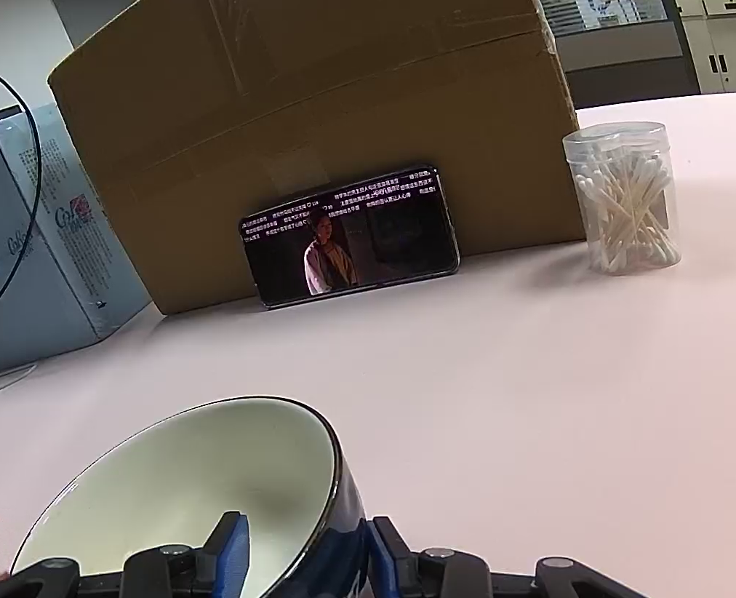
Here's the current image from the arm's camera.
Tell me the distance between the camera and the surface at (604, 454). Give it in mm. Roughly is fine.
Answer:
It's about 179 mm away.
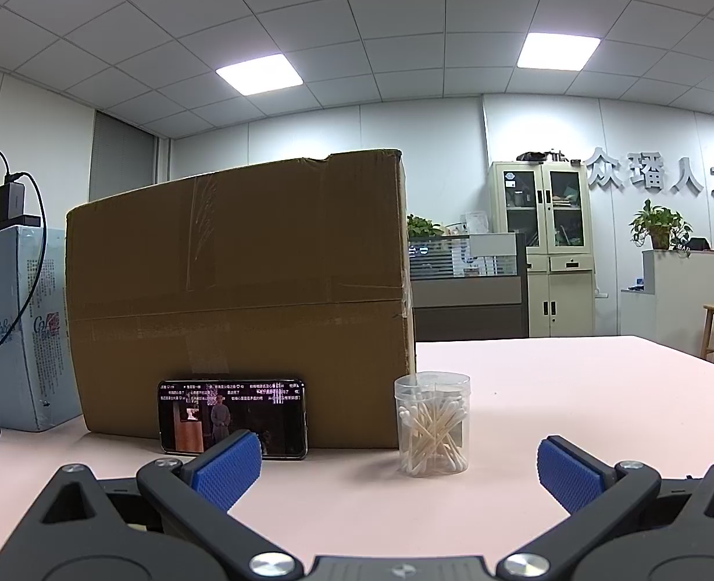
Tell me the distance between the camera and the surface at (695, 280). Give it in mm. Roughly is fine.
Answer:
It's about 2200 mm away.
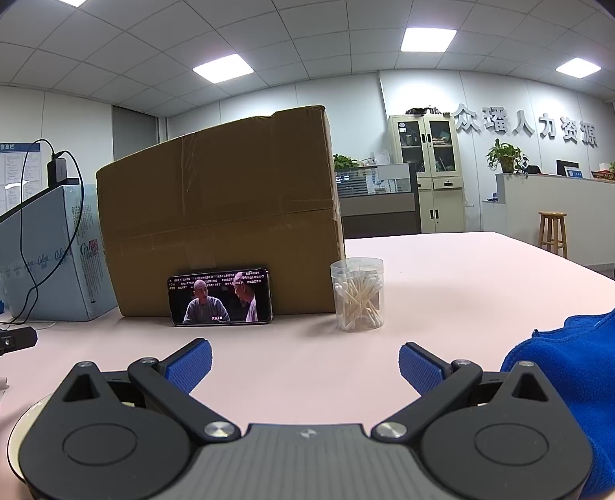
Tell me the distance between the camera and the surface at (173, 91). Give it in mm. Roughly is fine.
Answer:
It's about 3370 mm away.
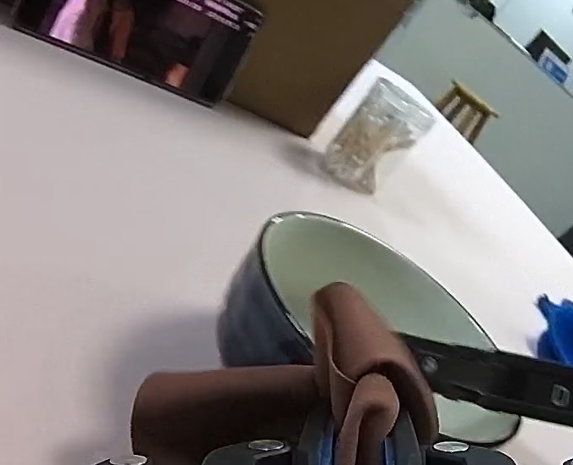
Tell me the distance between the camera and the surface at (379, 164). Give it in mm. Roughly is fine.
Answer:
It's about 503 mm away.
